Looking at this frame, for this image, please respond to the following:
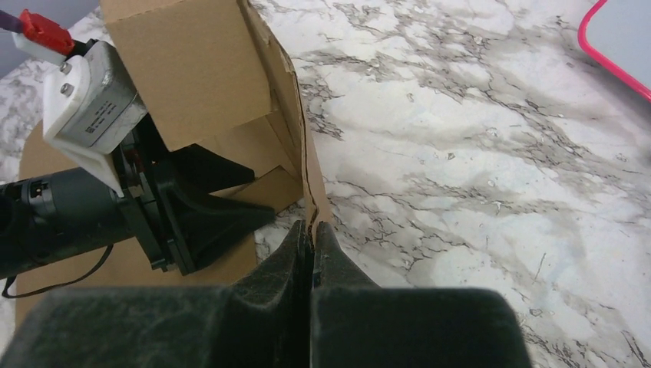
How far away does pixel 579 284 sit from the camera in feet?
0.755

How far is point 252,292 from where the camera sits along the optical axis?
72 mm

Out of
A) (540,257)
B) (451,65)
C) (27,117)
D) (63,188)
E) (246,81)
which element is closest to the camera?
(246,81)

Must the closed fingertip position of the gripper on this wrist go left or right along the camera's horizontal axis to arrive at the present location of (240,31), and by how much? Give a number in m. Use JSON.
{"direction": "left", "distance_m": 0.034}

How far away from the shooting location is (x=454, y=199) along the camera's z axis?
0.912 ft

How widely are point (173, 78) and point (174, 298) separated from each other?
140 millimetres

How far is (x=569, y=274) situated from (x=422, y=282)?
0.102 metres

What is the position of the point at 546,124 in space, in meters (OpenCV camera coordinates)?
(0.193, -0.054, 0.292)

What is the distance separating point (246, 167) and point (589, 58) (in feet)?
1.120

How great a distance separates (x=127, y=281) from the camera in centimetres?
30.7

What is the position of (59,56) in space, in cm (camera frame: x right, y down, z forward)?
(-13.4, -6.5, 16.5)

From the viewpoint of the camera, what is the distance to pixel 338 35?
1.325ft

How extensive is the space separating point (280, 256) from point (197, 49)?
0.343 ft

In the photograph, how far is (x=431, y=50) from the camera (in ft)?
1.185

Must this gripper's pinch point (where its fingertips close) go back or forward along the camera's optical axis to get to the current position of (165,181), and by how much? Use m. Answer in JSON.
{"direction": "forward", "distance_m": 0.038}

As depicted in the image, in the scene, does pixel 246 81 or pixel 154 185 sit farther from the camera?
pixel 154 185

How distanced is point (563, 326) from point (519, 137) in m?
0.155

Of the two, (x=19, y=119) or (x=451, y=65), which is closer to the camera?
(x=451, y=65)

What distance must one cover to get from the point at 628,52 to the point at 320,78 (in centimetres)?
27.6

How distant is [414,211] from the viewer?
28.1 centimetres

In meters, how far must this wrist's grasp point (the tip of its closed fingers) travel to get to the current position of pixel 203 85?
0.083

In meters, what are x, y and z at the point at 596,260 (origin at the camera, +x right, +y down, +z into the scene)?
(0.192, 0.053, 0.235)

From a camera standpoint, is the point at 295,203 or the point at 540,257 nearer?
the point at 540,257

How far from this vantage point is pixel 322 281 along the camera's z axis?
0.081 metres

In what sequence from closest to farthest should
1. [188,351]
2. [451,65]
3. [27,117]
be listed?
[188,351] → [451,65] → [27,117]

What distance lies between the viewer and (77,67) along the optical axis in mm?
154

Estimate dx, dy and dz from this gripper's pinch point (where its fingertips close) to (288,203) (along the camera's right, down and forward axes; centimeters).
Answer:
(-3.1, -0.3, 15.8)
